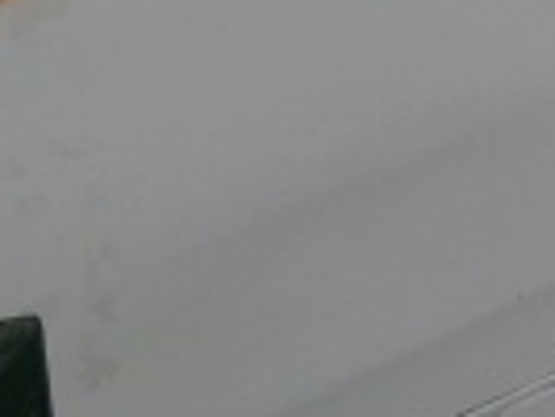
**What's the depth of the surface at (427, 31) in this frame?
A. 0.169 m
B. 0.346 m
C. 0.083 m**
B.

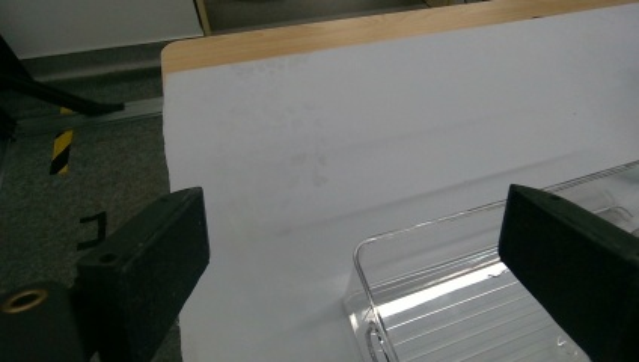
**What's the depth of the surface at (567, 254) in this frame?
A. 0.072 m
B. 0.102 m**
A.

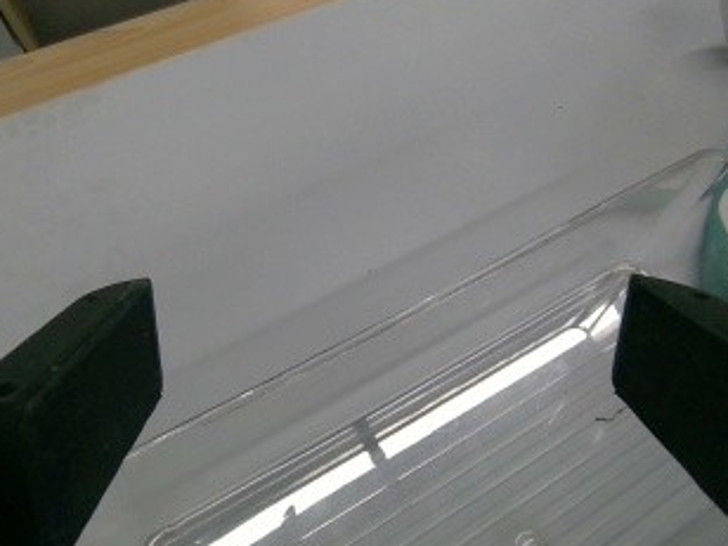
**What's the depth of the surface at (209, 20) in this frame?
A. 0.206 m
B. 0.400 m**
B.

